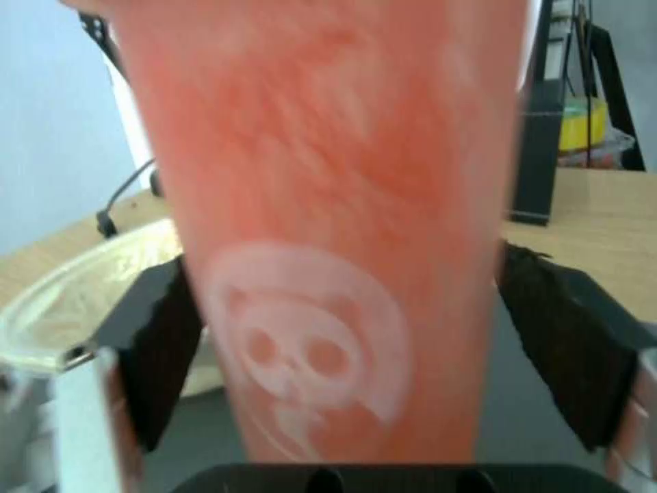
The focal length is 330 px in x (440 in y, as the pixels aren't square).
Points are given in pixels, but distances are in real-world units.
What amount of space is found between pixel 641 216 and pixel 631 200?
0.035 metres

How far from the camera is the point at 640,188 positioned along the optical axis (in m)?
0.378

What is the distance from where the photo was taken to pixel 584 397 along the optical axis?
8.3 cm

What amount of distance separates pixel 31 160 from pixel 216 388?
921 mm

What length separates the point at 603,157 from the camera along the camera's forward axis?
63.4cm

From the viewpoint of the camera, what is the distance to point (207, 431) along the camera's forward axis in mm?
211

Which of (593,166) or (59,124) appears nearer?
(593,166)

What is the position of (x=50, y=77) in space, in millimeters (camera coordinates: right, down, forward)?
(-714, -324, 837)

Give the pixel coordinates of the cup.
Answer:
(328, 226)

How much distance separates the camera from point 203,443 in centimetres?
20.5

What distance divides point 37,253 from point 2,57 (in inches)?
21.44

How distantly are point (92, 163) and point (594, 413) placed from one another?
1.147 metres

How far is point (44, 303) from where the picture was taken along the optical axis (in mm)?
225

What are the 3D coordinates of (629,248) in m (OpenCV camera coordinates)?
(0.268, 0.002, 0.294)

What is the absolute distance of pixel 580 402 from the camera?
0.084 m

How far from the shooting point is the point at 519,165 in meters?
0.343

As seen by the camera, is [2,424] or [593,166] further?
[593,166]

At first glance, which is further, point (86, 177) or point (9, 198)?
point (86, 177)
